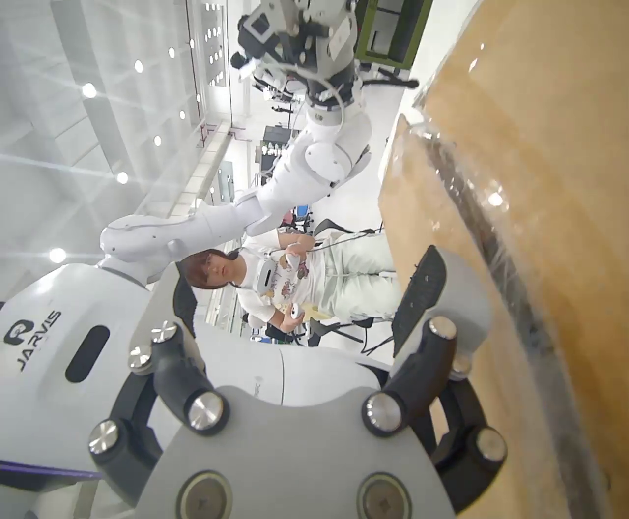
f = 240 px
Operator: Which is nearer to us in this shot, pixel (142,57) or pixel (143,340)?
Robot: pixel (143,340)
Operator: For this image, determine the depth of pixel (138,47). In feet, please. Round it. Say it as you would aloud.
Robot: twelve feet
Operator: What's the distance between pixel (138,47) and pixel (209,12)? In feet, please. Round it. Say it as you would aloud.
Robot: six feet
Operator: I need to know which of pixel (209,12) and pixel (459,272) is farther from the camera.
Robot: pixel (209,12)
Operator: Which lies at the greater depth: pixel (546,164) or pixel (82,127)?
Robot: pixel (82,127)
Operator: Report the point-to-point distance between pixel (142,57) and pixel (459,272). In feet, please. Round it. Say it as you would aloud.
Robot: nineteen feet
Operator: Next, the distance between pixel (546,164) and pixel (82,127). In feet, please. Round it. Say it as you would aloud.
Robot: sixteen feet
